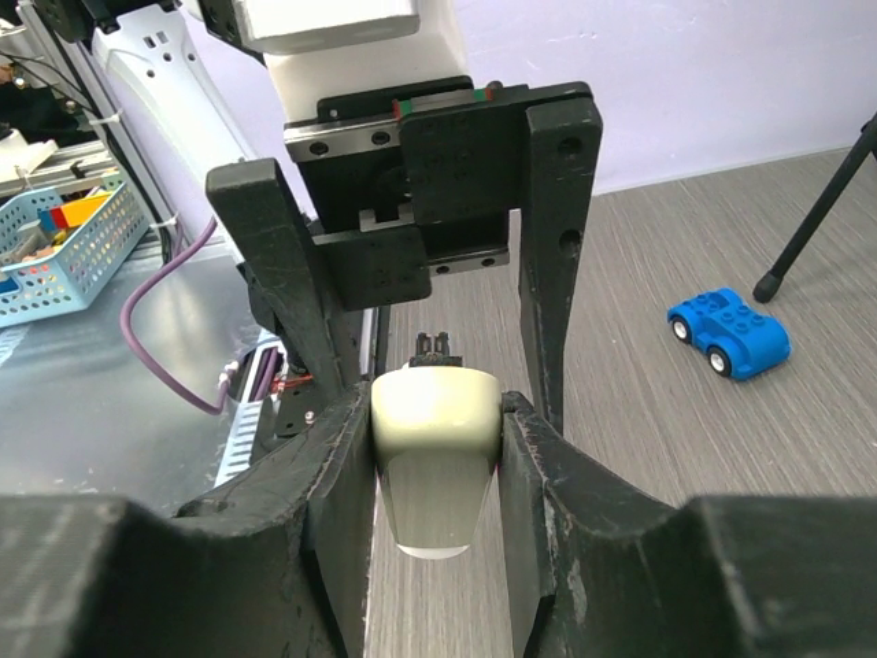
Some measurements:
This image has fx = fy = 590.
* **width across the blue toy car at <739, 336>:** 5.3 centimeters.
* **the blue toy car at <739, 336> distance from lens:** 47.0 centimeters.
